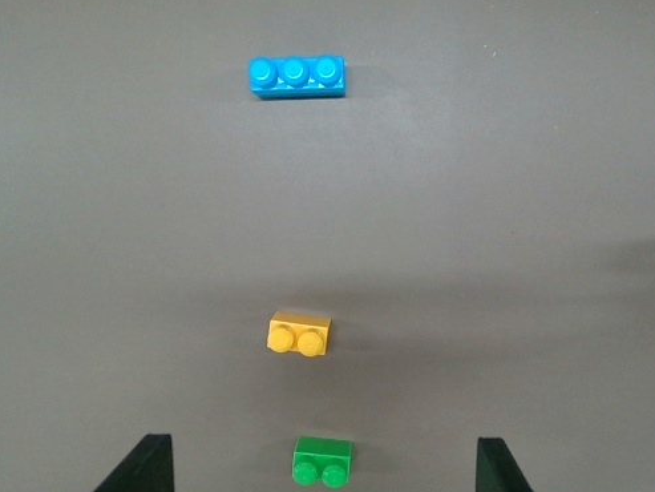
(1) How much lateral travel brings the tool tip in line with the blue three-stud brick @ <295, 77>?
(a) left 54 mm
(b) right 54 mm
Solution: (a) left 54 mm
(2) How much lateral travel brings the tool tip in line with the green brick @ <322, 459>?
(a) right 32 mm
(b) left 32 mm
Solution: (b) left 32 mm
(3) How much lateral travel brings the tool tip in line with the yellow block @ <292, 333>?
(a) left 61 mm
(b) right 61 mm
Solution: (a) left 61 mm
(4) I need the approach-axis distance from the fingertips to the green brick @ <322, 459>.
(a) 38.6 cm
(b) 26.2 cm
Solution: (a) 38.6 cm
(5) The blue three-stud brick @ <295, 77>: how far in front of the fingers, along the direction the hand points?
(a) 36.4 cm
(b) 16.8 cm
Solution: (a) 36.4 cm
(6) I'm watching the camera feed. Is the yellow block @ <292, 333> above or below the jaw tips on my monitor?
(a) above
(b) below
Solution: (a) above
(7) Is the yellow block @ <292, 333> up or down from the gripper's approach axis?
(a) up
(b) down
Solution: (b) down
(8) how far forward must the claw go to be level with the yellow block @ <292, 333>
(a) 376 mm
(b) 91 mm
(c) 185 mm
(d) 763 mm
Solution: (a) 376 mm
